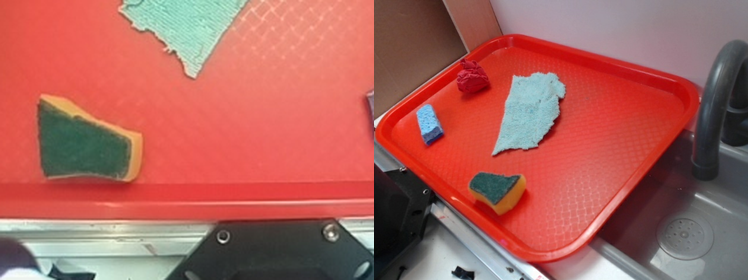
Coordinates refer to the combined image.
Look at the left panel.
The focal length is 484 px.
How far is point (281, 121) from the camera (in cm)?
29.2
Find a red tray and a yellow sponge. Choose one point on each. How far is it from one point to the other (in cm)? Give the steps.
Red tray: pixel (233, 191), depth ≈ 28.0 cm
Yellow sponge: pixel (89, 142), depth ≈ 26.5 cm
Offset in the image plane ≈ 8.5 cm
Depth offset = 28.0 − 26.5 = 1.5 cm
Distance = √(offset in the image plane² + depth offset²) = √(8.5² + 1.5²) = 8.6 cm
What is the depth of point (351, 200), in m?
0.273
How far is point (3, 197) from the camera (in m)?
0.272
